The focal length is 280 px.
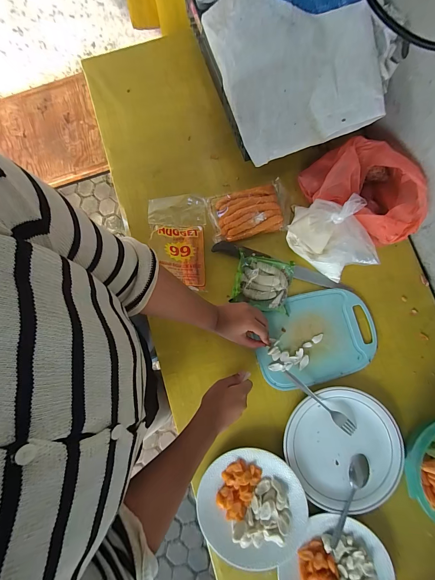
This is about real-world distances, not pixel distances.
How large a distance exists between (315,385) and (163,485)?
334mm

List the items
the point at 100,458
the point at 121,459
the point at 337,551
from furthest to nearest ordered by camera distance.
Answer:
1. the point at 337,551
2. the point at 121,459
3. the point at 100,458

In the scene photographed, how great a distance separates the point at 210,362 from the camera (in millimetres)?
580

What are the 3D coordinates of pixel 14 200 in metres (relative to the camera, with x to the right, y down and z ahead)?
(-0.153, -0.067, 0.208)

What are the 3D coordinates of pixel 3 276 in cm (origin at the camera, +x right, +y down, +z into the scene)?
(-14.1, -0.9, 18.2)

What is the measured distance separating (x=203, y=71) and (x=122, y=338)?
683 mm

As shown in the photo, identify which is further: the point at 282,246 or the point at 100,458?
the point at 282,246

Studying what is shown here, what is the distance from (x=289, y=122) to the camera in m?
0.535

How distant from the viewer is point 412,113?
0.514 meters

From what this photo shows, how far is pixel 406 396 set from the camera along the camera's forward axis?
1.798 ft

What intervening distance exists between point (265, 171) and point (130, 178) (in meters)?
0.321

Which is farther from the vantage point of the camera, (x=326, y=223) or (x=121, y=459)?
(x=326, y=223)

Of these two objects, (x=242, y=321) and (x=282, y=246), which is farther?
(x=282, y=246)

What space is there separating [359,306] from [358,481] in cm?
33.5

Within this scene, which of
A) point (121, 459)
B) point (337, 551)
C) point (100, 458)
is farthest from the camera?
point (337, 551)

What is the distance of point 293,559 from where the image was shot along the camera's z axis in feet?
1.693

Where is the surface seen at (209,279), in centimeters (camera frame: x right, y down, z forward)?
(-1.8, -2.4, 62.4)

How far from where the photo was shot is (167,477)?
402 mm

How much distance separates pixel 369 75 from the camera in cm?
48.8

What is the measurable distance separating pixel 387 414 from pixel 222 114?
2.447 ft

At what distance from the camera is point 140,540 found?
1.034ft

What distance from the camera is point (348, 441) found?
1.768 feet

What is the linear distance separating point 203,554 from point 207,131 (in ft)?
5.357
